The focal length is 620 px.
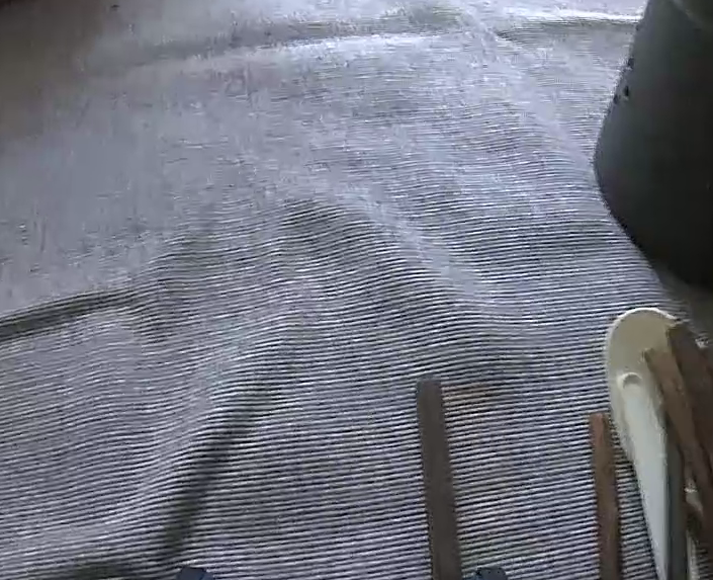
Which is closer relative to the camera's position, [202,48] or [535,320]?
[535,320]

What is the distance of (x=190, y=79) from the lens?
0.210 m

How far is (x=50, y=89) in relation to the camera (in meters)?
0.213

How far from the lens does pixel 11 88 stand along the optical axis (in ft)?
0.707

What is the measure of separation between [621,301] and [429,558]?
88mm

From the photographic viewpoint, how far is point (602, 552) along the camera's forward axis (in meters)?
0.122

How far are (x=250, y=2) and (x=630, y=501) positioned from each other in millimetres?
230

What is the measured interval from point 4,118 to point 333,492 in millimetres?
186

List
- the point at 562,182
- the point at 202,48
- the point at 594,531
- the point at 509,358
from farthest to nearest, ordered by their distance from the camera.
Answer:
1. the point at 202,48
2. the point at 562,182
3. the point at 509,358
4. the point at 594,531

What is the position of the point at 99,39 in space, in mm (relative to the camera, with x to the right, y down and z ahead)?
(-103, -109, 230)

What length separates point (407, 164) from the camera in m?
0.185

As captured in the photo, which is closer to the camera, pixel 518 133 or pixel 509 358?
pixel 509 358

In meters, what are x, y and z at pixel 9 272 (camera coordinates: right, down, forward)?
(-0.101, -0.009, 0.163)

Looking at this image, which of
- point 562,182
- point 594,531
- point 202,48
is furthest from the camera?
point 202,48

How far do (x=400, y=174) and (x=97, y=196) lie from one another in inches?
3.60

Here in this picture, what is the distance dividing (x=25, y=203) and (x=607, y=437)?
18.1 centimetres

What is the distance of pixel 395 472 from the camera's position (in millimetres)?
133

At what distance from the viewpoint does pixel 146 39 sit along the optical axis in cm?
22.8

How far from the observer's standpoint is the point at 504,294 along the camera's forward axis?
159 mm

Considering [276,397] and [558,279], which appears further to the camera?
[558,279]

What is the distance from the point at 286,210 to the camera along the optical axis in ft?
0.571

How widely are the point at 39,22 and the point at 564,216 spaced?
240 mm

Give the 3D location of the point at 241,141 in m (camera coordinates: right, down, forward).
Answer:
(-0.035, -0.048, 0.190)
